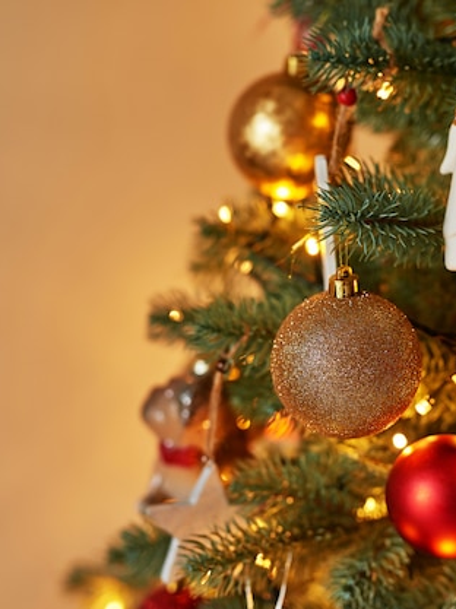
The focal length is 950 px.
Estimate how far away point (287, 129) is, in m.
0.787
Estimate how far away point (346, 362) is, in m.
0.552
